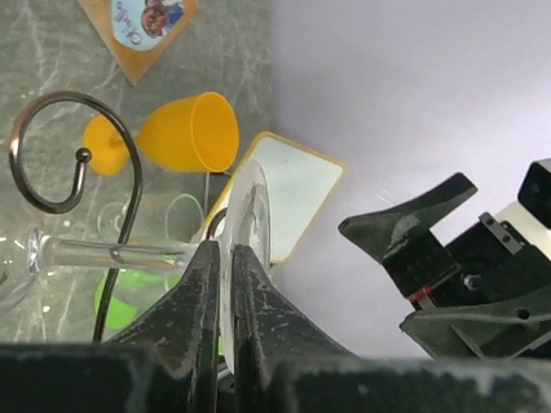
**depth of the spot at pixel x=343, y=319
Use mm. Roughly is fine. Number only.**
962

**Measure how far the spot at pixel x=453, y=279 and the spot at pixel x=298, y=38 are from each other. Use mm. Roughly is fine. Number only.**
680

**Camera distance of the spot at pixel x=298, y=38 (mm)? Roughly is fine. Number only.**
975

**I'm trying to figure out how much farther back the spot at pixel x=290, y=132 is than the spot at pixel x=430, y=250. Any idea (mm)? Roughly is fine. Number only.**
561

